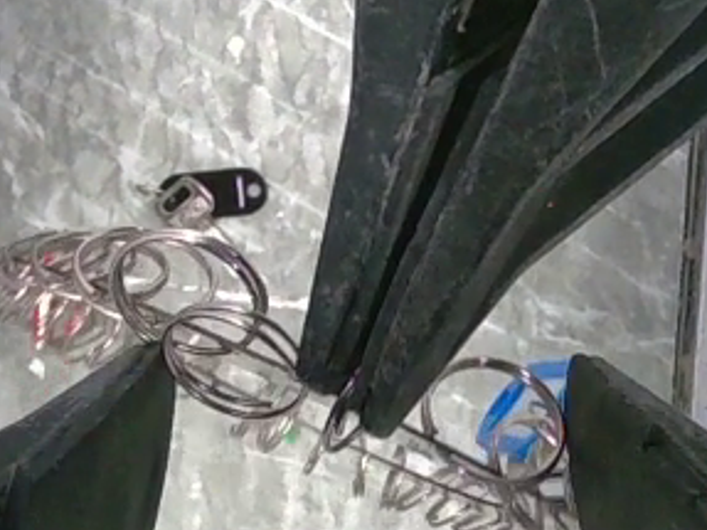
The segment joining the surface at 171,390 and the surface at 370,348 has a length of 4.9 cm.
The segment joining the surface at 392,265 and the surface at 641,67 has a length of 3.7 cm.
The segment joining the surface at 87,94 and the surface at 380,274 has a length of 36.1 cm.
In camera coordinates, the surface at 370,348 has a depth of 11.4 cm.
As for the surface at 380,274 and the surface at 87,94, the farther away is the surface at 87,94.
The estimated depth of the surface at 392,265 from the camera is 11.0 cm.
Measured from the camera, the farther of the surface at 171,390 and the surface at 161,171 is the surface at 161,171.
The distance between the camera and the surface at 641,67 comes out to 8.5 cm.
